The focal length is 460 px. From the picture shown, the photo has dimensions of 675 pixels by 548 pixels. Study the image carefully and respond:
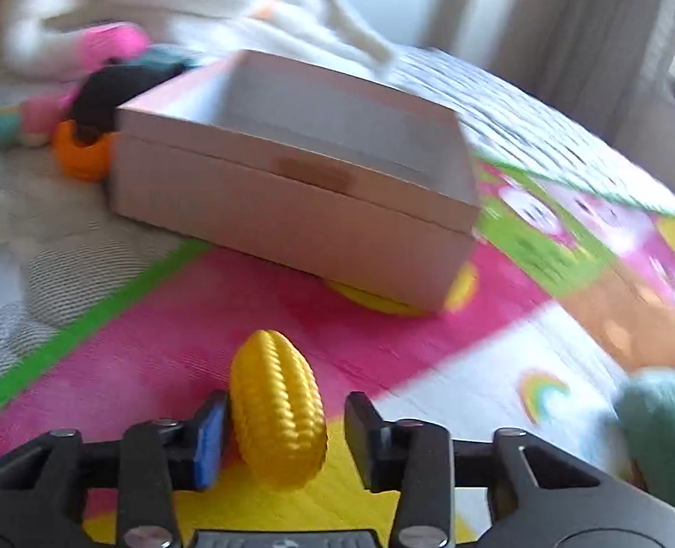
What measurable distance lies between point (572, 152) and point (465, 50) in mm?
840

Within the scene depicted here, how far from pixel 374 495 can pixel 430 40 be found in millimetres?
1554

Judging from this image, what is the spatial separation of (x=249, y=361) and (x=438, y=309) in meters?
0.14

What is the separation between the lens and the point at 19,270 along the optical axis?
0.641 feet

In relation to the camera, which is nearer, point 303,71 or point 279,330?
point 279,330

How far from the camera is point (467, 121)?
657mm

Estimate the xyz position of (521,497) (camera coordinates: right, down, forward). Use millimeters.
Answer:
(31, 35, 65)

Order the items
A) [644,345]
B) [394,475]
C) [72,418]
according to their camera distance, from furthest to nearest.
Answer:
[644,345] > [72,418] > [394,475]

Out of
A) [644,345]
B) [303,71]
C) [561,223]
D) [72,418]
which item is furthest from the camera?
[561,223]

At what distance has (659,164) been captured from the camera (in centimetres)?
155.9

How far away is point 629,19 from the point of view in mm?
1411

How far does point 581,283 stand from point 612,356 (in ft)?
0.28

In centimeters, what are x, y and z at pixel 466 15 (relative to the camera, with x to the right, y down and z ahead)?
(44.6, -84.7, 131.9)

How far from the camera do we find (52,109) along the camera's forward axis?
0.28 meters

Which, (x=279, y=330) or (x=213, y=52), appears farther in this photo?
(x=213, y=52)

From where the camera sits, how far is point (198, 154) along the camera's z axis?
223 mm

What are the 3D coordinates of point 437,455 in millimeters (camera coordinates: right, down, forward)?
(19, 34, 81)

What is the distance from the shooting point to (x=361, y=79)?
0.37 metres

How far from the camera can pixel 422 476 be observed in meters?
0.07

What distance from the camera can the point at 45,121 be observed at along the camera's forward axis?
27.4 centimetres

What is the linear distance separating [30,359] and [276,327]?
11.1 centimetres

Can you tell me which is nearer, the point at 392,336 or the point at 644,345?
the point at 392,336

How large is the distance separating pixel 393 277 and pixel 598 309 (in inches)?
7.91
